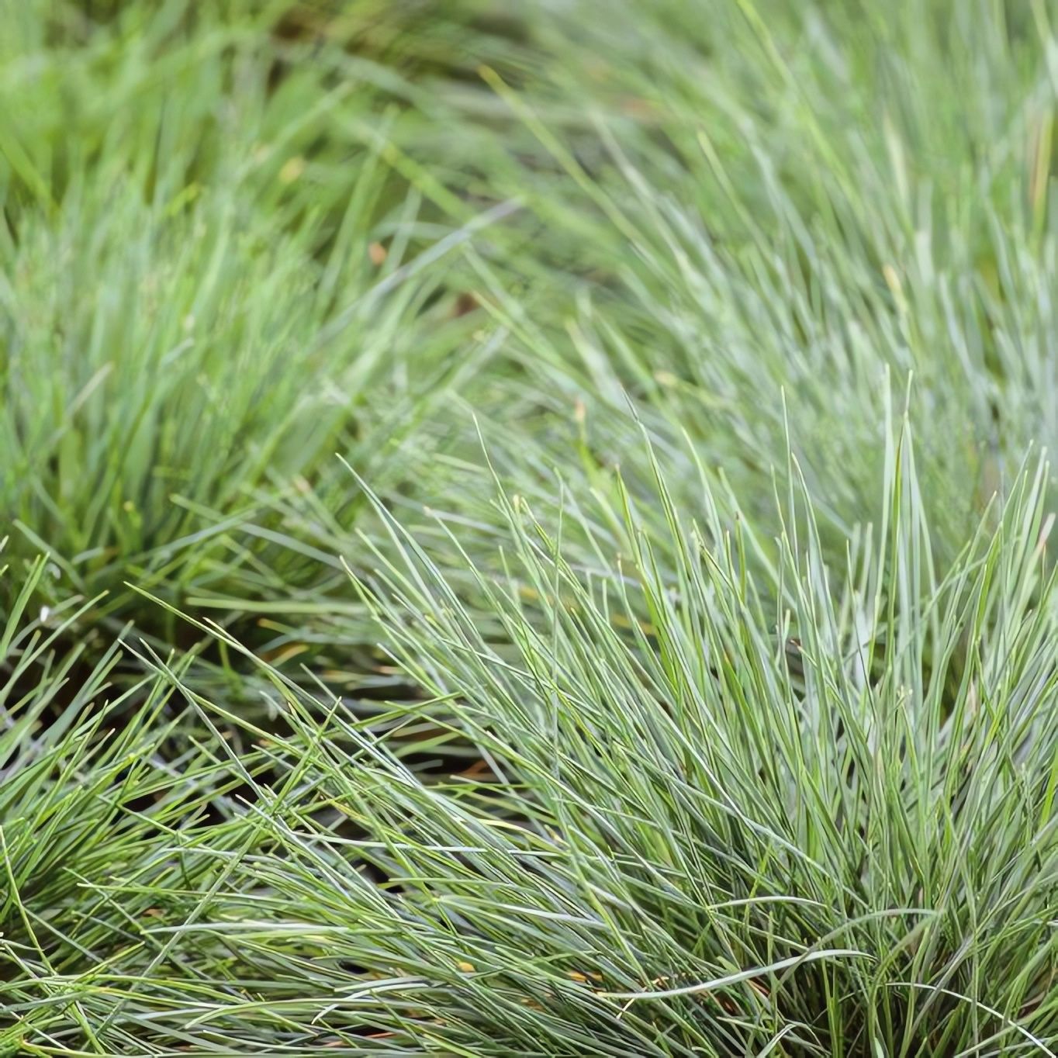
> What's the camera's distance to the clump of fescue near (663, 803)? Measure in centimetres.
53.5
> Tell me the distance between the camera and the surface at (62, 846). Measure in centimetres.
55.2
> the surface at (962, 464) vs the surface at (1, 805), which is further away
surface at (962, 464)
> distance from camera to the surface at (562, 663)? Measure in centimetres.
54.7
